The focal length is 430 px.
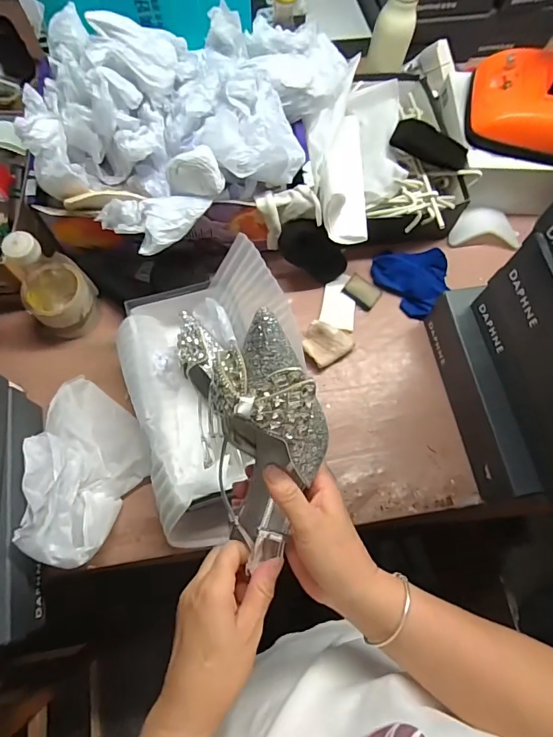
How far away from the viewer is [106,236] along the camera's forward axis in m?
0.673

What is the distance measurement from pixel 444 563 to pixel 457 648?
92.9 centimetres

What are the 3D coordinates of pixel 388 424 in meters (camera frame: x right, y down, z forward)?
(0.172, 0.086, 0.668)

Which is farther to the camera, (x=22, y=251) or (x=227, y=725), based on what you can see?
(x=22, y=251)

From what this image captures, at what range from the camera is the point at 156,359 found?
613mm

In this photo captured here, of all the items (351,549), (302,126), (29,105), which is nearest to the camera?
(351,549)

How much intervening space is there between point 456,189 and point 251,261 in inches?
15.54

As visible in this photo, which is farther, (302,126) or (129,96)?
(302,126)

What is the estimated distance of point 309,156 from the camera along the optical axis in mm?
642

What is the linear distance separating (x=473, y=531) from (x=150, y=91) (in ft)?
3.872

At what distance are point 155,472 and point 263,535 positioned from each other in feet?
0.743

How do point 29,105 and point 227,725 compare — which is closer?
point 227,725

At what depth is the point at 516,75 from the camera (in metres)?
0.669

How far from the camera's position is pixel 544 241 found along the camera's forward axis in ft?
1.410

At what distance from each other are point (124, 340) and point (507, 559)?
1.075 meters

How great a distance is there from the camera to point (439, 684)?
318mm

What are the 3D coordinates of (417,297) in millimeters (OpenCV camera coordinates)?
(233, -117, 717)

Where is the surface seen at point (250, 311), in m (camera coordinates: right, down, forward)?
(-0.036, -0.078, 0.591)

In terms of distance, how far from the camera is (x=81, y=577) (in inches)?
42.01

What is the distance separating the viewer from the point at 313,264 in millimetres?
688

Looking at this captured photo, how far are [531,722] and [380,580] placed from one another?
12.6cm

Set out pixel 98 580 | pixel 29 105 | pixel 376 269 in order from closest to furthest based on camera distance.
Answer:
pixel 29 105 < pixel 376 269 < pixel 98 580

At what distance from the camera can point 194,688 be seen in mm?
296
